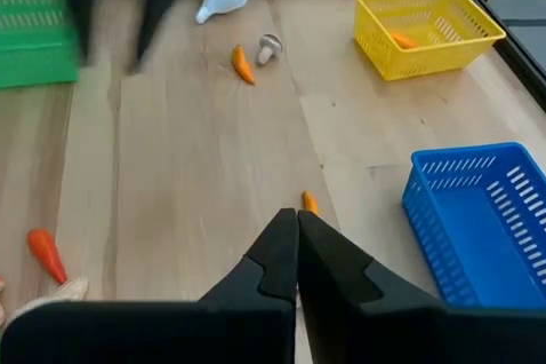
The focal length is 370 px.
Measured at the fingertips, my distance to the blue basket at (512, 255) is 12.1 inches.
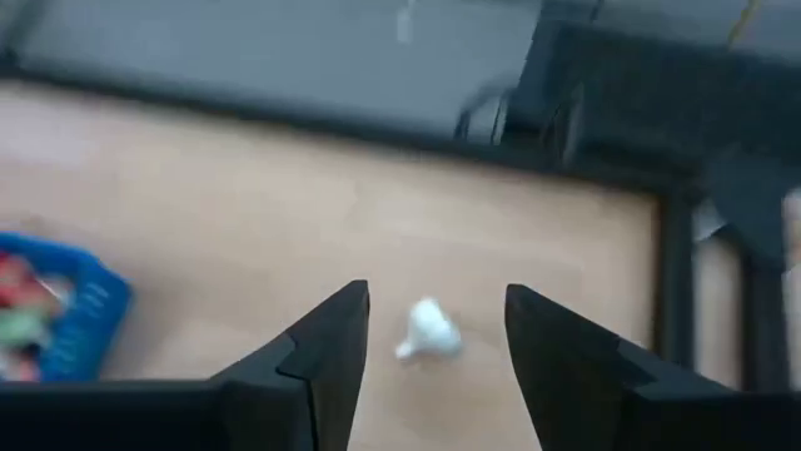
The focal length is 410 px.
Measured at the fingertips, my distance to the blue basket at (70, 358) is 10.5 inches.
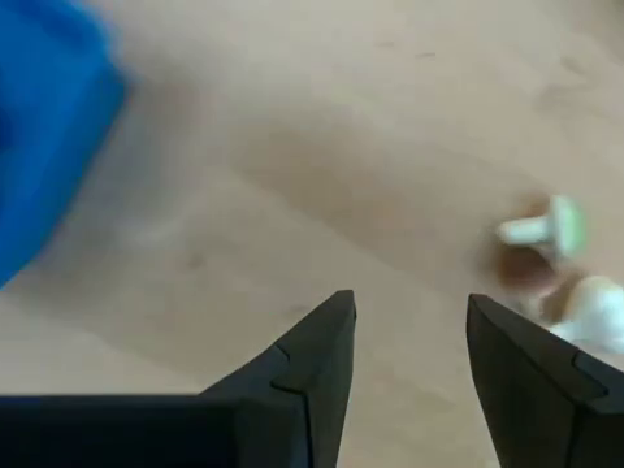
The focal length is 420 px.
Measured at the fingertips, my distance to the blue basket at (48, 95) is 6.1 inches.
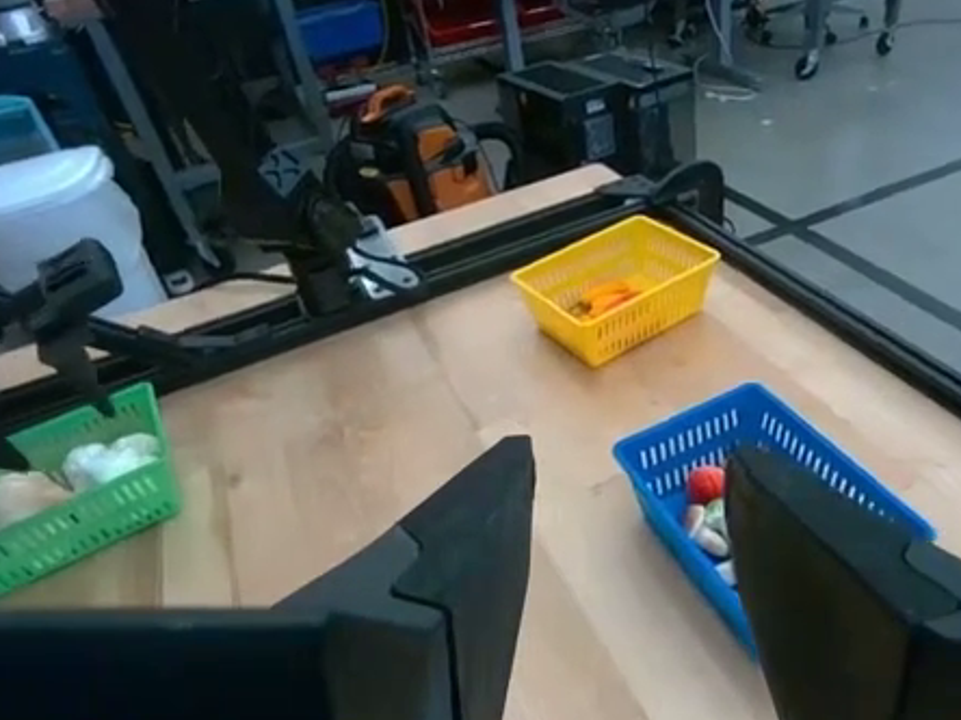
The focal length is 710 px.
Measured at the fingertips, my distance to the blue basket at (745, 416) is 14.9 inches.
